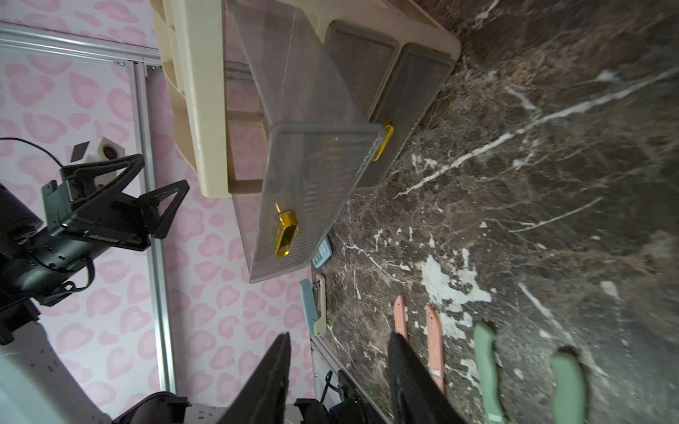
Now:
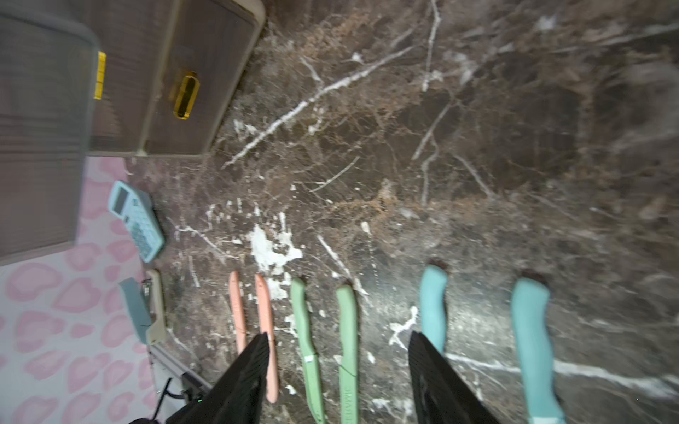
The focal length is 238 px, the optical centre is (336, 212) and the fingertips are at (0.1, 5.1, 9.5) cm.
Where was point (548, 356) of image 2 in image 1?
out of view
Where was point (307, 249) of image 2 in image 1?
[499, 294]
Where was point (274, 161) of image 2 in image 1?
[459, 195]
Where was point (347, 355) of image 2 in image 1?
out of view
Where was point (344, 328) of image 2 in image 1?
[563, 408]
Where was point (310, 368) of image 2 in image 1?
out of view
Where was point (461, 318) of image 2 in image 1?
out of view
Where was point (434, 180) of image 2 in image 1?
out of view
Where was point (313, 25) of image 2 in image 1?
[528, 50]
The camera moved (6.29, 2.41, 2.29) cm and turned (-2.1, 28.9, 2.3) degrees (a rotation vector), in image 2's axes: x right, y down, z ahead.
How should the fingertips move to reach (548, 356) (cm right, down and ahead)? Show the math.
In image 1: out of view, so can't triangulate
Estimated depth ≈ 15.5 cm
Right of the camera ≈ 13.9 cm
Down from the camera ≈ 8.8 cm
From the fingertips = (right, down, depth) − fingertips = (13.9, 8.8, 15.5) − (0.1, 5.1, 9.5) = (13.8, 3.7, 6.0) cm
Would closing now pinch that exact spot? no
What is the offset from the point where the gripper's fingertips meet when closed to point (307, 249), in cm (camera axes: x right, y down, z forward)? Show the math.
In image 1: (499, 294)
Lens distortion: small
With the camera's turn undone = (499, 294) rotated by (2.1, -28.9, -2.3) degrees = (360, 268)
Parallax in x = 360 − 307 = 53 px
Pixels from centre = 360 − 336 = 24 px
Depth = (focal length × move right − pixels from centre × move ahead) / parallax = (238 × 6.29 − 24 × 2.29) / 53 = (1497.02 − 54.96) / 53 = 1442.06 / 53 = 27.2 cm
Right of the camera ≈ -3.4 cm
Down from the camera ≈ 3.9 cm
From the fingertips = (right, down, depth) − fingertips = (-3.4, 3.9, 27.2) − (0.1, 5.1, 9.5) = (-3.5, -1.2, 17.7) cm
Would closing now pinch that exact spot? no
